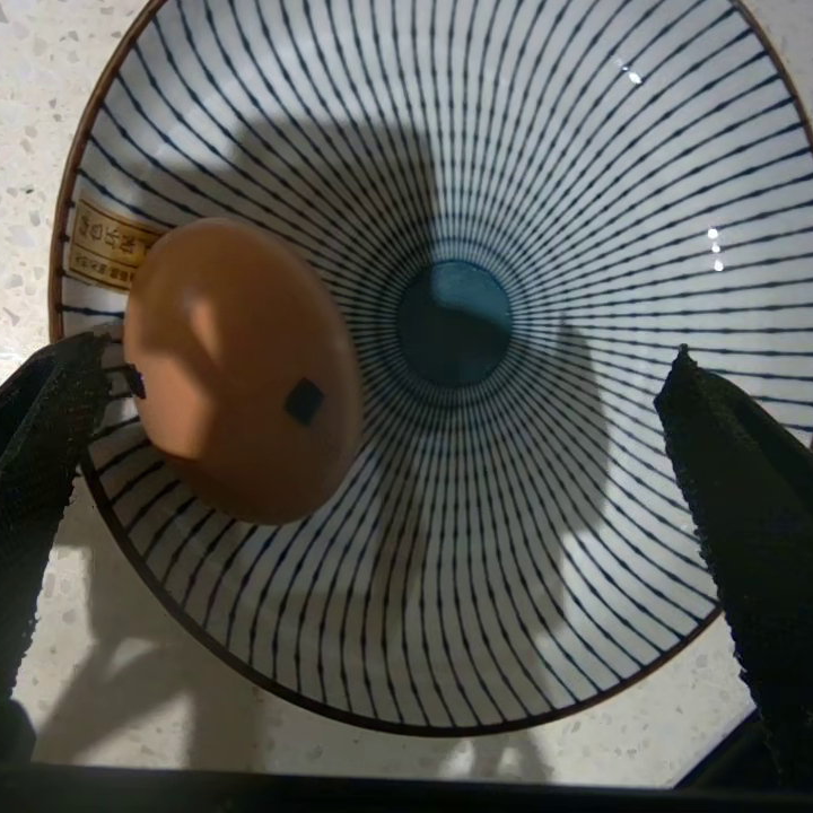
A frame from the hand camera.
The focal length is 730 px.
<question>check: width of the egg < 53 mm?
1) No 2) Yes</question>
<answer>2</answer>
<question>Pick the farther one: the egg or the striped bowl.
1) the striped bowl 2) the egg</question>
<answer>1</answer>
<question>I need the length of the egg.
1) 111 mm 2) 445 mm 3) 222 mm 4) 55 mm</question>
<answer>4</answer>
